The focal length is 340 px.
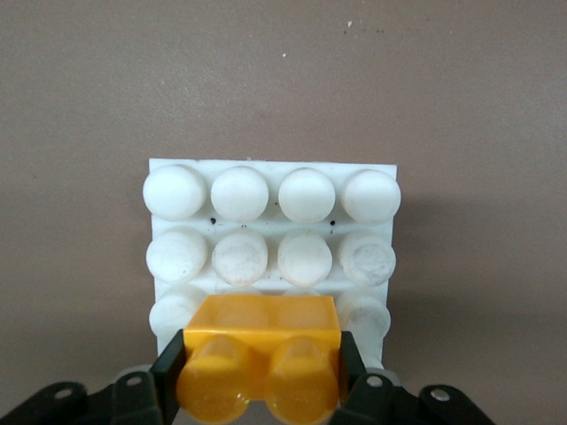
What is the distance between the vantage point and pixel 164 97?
17.3cm

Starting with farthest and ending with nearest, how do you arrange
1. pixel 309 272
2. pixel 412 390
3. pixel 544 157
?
pixel 412 390 > pixel 544 157 > pixel 309 272

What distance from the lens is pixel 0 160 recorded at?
176 mm

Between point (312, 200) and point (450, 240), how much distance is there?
0.088 metres

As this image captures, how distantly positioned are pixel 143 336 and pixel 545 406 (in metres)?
0.244

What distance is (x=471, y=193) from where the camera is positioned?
185mm

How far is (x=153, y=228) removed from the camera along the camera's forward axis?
0.175 metres

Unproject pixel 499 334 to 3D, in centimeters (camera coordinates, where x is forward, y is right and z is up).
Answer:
(20.0, 12.5, -6.9)

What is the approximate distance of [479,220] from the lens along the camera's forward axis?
0.188 m

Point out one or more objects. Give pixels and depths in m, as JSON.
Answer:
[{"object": "yellow block", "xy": [261, 359], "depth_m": 0.133}]

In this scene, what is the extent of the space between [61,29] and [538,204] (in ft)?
0.863

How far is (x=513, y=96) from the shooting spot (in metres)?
0.177

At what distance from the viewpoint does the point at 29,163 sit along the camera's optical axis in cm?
17.6

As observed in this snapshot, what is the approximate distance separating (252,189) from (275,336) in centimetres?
6.4

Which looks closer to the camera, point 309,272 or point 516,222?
point 309,272

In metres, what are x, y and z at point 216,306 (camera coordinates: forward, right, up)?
(0.154, -0.031, -0.041)

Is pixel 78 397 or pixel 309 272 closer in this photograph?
pixel 78 397

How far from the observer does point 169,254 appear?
161 mm
